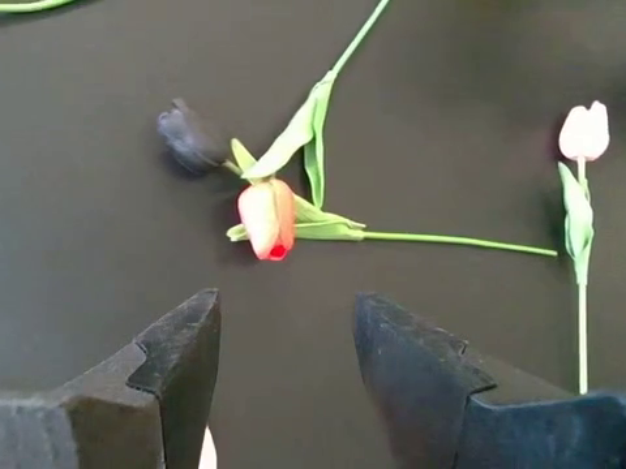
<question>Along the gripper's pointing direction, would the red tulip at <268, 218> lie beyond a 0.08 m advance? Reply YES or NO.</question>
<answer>YES</answer>
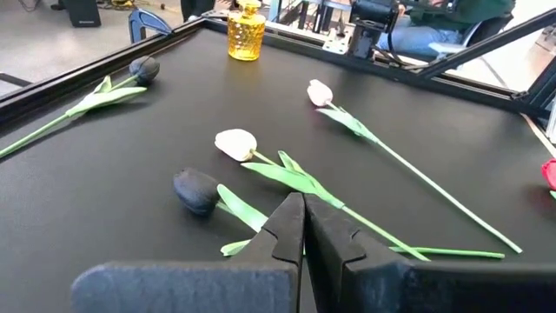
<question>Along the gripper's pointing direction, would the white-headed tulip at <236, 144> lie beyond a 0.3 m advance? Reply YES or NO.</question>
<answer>NO</answer>
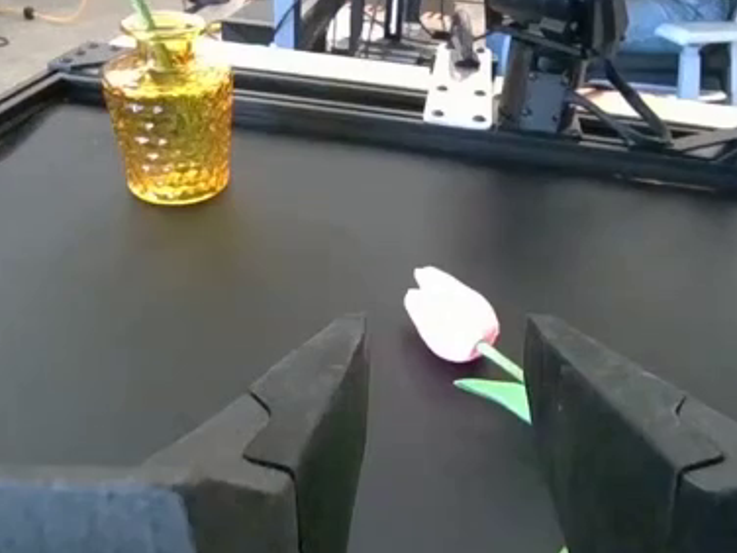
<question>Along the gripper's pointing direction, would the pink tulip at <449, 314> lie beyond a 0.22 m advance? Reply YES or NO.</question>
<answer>NO</answer>
